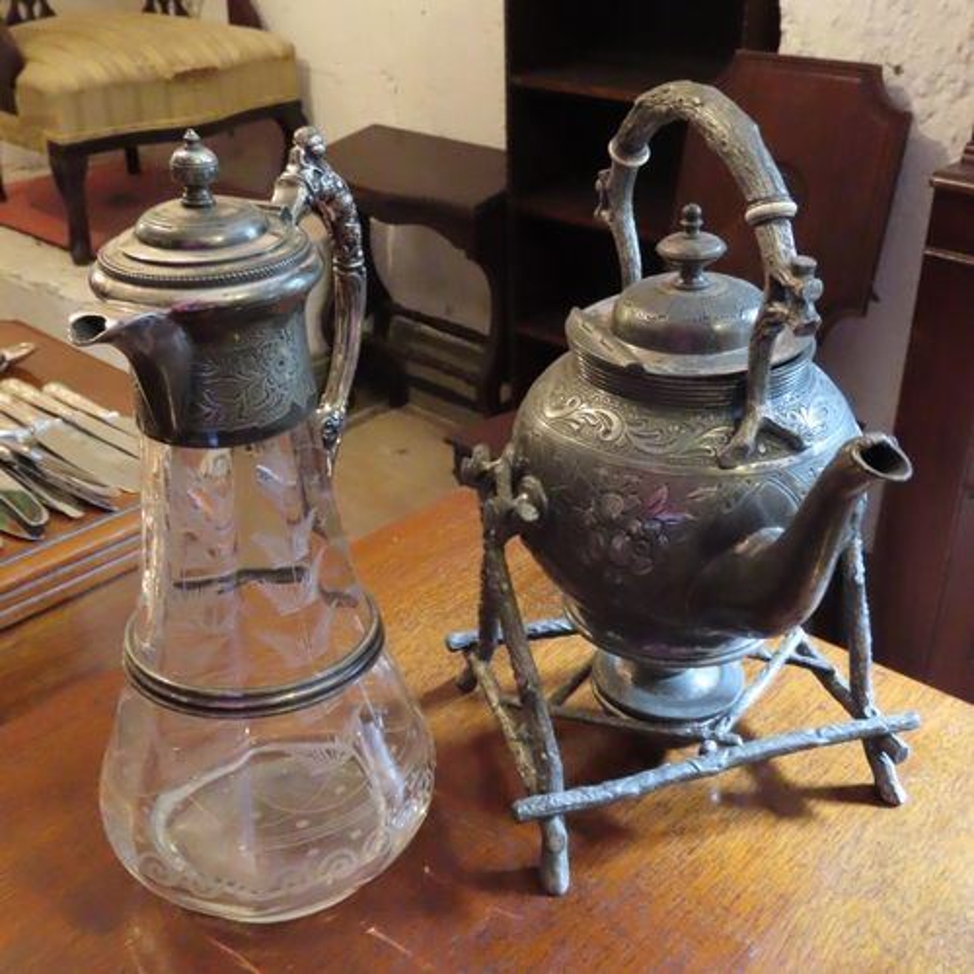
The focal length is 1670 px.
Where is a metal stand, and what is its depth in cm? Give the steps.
Location: (708, 735)
Opposite edges: (447, 641), (906, 747)
Size in pixels = sqrt((906 - 447)**2 + (747 - 641)**2) = 471 px
Actual size ~ 19.1 cm
Depth = focal length * actual size / size in pixels = 1670 * 19.1 / 471 = 67.7 cm
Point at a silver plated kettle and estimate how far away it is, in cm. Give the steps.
Location: (694, 439)
Opposite edges: (676, 719), (711, 88)
Size in pixels = sqrt((711 - 676)**2 + (719 - 88)**2) = 632 px
Actual size ~ 23.6 cm
Depth = focal length * actual size / size in pixels = 1670 * 23.6 / 632 = 62.4 cm
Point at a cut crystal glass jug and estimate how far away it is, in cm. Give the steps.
Location: (248, 567)
Opposite edges: (189, 135), (271, 918)
Size in pixels = sqrt((271 - 189)**2 + (918 - 135)**2) = 787 px
Actual size ~ 30.7 cm
Depth = focal length * actual size / size in pixels = 1670 * 30.7 / 787 = 65.1 cm
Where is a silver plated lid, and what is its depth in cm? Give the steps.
Location: (678, 316)
Opposite edges: (569, 334), (760, 300)
Size in pixels = sqrt((760 - 569)**2 + (334 - 300)**2) = 194 px
Actual size ~ 7.3 cm
Depth = focal length * actual size / size in pixels = 1670 * 7.3 / 194 = 62.8 cm
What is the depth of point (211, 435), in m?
0.605
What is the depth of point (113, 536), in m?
0.917
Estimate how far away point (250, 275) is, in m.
0.579
